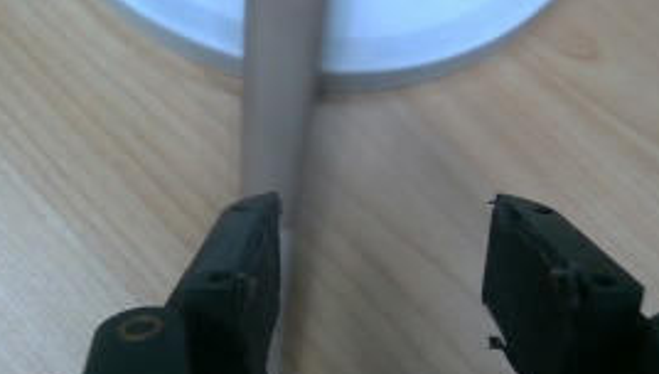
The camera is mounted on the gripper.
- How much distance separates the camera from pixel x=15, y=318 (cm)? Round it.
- 14 cm
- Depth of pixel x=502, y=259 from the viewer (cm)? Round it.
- 9 cm
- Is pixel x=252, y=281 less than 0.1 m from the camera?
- yes
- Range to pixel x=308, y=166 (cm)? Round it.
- 17 cm
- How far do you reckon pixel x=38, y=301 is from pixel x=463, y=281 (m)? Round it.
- 0.12 m
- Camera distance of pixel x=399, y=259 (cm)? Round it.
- 16 cm
